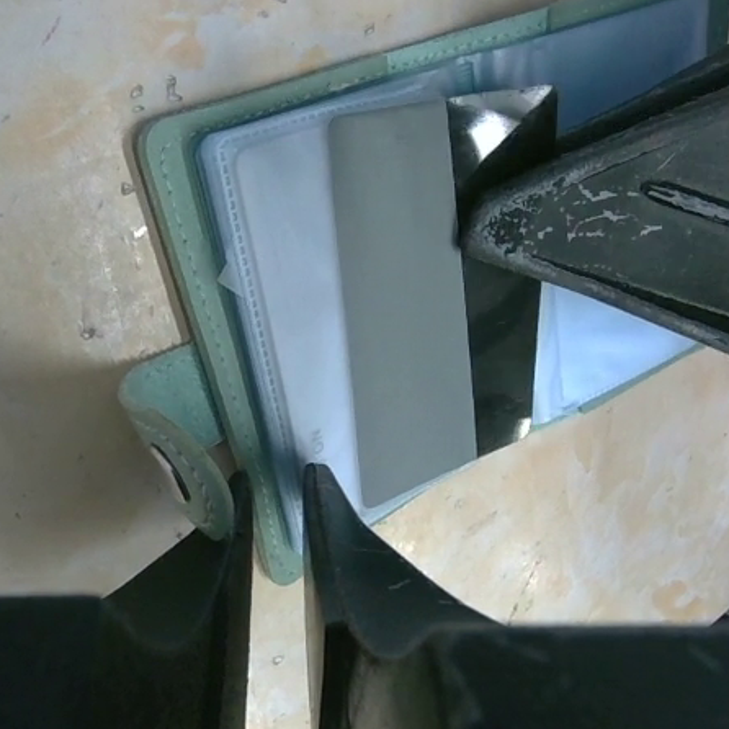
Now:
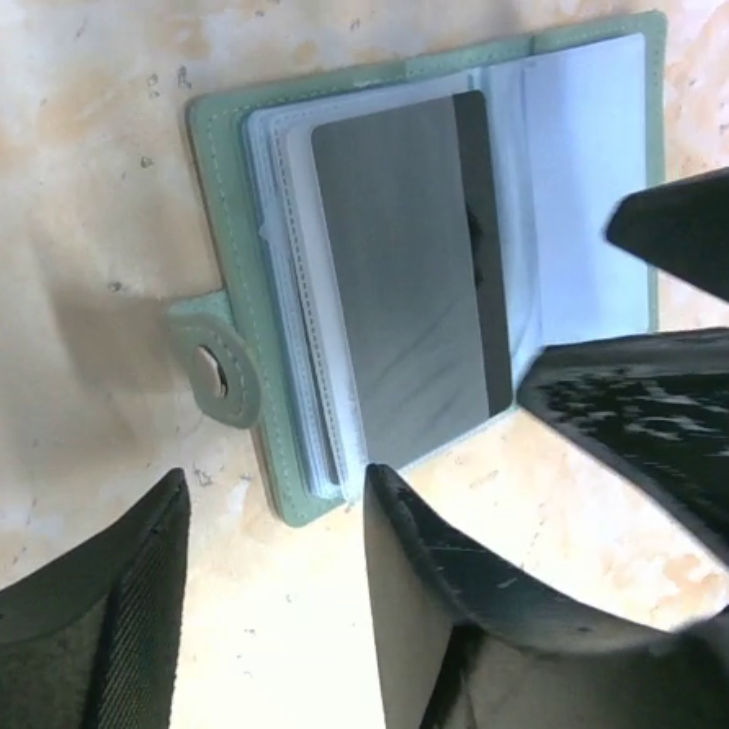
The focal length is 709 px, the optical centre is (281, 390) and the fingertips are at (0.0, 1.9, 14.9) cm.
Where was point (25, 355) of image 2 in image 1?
out of view
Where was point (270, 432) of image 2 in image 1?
[257, 494]
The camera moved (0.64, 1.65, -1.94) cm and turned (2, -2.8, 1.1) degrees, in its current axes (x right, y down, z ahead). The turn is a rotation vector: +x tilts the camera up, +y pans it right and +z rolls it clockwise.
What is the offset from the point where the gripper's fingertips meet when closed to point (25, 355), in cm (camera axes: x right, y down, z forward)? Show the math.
Match in image 1: out of view, so can't triangulate
Estimated depth ~ 14.0 cm
Right of the camera = (x - centre x) * depth / focal length = (25 - 281) * 14.0 / 709 = -5.1 cm
Down from the camera = (y - centre y) * depth / focal length = (355 - 390) * 14.0 / 709 = -0.7 cm
Offset = (right, down, depth) - fingertips = (-5.1, -0.7, 14.0) - (0.0, 1.9, 14.9) = (-5.1, -2.6, -0.9) cm
Would closing now pinch that exact spot? no
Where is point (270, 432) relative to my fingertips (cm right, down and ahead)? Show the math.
Match in image 1: (257, 494)
Lens distortion: small
Corrected for the turn = (257, 494) rotated by (-2, 2.8, -1.1) degrees = (294, 519)
Parallax in y = 519 - 432 = 87 px
Pixels from centre = 519 - 390 = 129 px
Depth = (focal length * move down - pixels from centre * move ahead) / parallax = (709 * 1.65 - 129 * (-1.94)) / 87 = (1169.85 - (-250.26)) / 87 = 1420.11 / 87 = 16.3 cm
Right of the camera = (x - centre x) * depth / focal length = (270 - 281) * 16.3 / 709 = -0.3 cm
Down from the camera = (y - centre y) * depth / focal length = (432 - 390) * 16.3 / 709 = 1.0 cm
Offset = (right, down, depth) - fingertips = (-0.3, 1.0, 16.3) - (0.0, 1.9, 14.9) = (-0.3, -0.9, 1.4) cm
Would closing now pinch that exact spot? no
